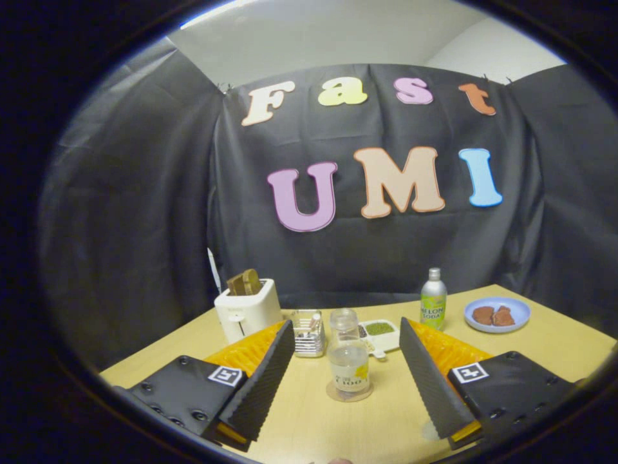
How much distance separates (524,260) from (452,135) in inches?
29.16

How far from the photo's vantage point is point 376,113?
74.7cm

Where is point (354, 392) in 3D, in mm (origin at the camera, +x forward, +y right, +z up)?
(244, 55, -302)

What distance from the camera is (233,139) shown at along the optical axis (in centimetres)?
88.2

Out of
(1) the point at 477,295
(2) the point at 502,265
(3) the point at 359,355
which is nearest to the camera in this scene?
(3) the point at 359,355

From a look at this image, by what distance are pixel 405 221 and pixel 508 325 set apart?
54.8 centimetres

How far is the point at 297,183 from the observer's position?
832 millimetres

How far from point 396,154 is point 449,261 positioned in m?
0.529

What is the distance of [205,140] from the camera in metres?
0.839

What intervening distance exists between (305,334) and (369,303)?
439mm

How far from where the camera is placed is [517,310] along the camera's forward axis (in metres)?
0.299

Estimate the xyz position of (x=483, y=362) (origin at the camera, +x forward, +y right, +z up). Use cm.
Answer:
(4.8, 6.9, -6.4)

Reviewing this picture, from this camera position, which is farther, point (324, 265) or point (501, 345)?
point (324, 265)

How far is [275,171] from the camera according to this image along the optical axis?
85.5 centimetres

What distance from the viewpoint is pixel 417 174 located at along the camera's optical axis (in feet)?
2.316

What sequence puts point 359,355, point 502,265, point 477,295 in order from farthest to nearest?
point 502,265
point 477,295
point 359,355

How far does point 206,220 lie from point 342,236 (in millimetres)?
597

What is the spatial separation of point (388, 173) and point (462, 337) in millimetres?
676

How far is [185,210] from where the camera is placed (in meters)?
0.751

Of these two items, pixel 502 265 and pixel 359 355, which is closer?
pixel 359 355

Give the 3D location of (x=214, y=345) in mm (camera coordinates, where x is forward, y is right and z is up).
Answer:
(458, -282, -344)

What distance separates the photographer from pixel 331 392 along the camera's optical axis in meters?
0.259

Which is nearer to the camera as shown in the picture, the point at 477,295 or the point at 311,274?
the point at 477,295
